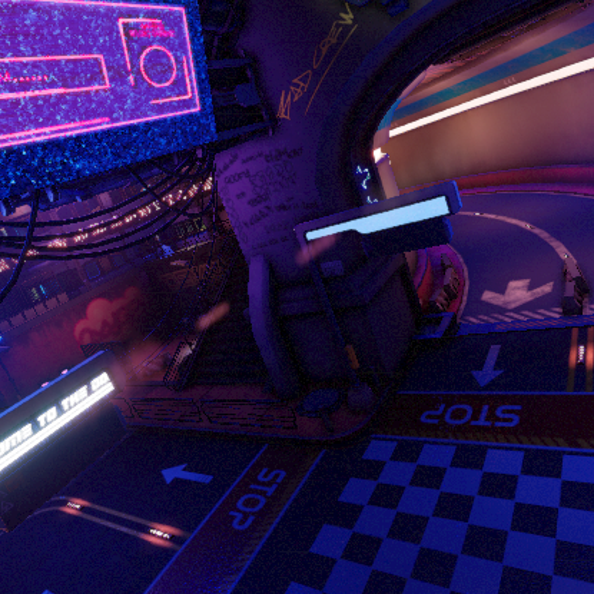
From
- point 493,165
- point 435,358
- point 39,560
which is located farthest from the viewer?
point 493,165

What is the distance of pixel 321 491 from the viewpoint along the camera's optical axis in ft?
47.0

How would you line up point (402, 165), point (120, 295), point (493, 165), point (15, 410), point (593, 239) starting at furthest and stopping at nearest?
point (402, 165) → point (493, 165) → point (120, 295) → point (593, 239) → point (15, 410)

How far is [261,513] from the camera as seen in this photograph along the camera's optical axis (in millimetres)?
14301

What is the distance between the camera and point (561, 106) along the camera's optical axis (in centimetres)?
3575

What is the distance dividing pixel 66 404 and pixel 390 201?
10095 mm

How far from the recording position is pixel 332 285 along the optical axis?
1828 centimetres

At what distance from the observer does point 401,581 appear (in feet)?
35.4

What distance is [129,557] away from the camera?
1432 centimetres

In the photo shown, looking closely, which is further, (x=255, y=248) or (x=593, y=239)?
(x=593, y=239)

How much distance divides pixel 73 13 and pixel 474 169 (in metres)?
45.8

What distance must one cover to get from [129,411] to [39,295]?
1413 cm

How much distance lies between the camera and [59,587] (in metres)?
14.1

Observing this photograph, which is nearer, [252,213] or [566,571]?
[566,571]

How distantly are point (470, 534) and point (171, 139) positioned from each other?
12.4 meters

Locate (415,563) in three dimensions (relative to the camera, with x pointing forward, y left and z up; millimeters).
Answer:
(11108, -2702, -6179)

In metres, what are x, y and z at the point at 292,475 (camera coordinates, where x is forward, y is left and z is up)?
(15.48, 0.22, -5.95)

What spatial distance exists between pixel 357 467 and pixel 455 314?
10.6m

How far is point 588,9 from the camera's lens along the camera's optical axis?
79.3ft

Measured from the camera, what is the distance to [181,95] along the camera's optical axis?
1211cm

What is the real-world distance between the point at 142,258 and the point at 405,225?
28715 millimetres

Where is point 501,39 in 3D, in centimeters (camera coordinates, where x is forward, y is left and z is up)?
(2154, -923, 1180)

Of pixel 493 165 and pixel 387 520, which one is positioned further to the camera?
pixel 493 165
